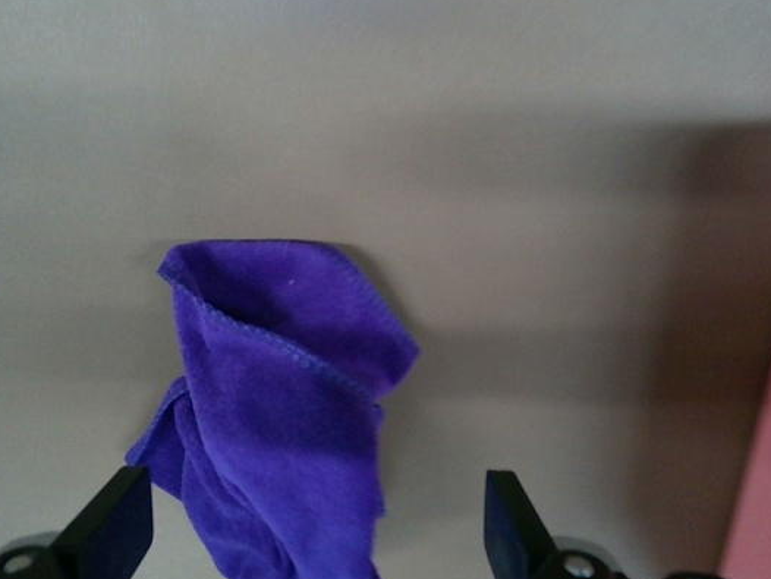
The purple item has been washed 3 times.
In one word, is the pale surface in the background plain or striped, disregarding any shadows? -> Plain
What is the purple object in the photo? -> The purple object is a cloth.
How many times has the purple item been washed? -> The purple item has been washed 3 times.
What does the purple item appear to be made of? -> It appears to be made of a soft fabric.
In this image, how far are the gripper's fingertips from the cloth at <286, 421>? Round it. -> 0.03 m.
